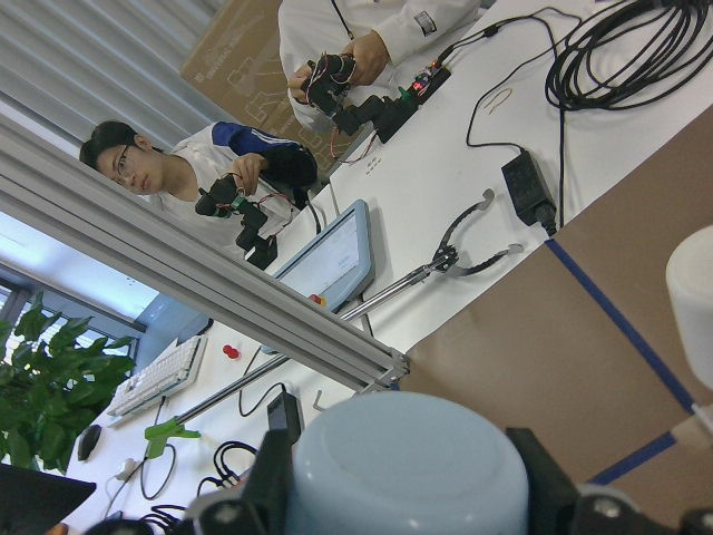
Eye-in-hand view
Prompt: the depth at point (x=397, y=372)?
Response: around 0.604 metres

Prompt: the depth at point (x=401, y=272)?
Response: around 0.850 metres

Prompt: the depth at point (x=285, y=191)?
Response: around 1.351 metres

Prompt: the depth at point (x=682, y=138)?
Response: around 0.503 metres

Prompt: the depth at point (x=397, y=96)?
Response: around 1.175 metres

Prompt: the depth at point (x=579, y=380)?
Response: around 0.461 metres

